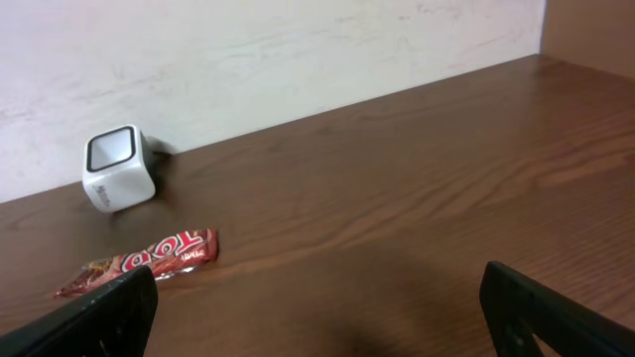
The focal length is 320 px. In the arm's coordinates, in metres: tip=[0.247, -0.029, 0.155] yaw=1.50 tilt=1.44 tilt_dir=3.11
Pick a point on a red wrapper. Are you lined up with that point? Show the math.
Red wrapper: pixel (186, 249)
Where the gripper would land if lowered straight down: below the picture
Offset right in the picture ≈ -0.173 m
Offset up in the picture ≈ 0.183 m
Picture right, in the arm's axes = (cos(yaw), sin(yaw)) = (cos(1.50), sin(1.50)) = (0.071, 0.997)
Picture up, in the arm's axes = (-sin(yaw), cos(yaw)) = (-0.997, 0.071)
Move = offset right × picture right + offset up × picture up = -0.173 × (0.071, 0.997) + 0.183 × (-0.997, 0.071) = (-0.195, -0.159) m
New position = tip + move = (0.247, -0.029) + (-0.195, -0.159) = (0.052, -0.188) m
Length of the move = √((-0.195)² + (-0.159)²) = 0.252 m
Lined up (within 0.02 m)? 0.252 ≥ 0.02, so no
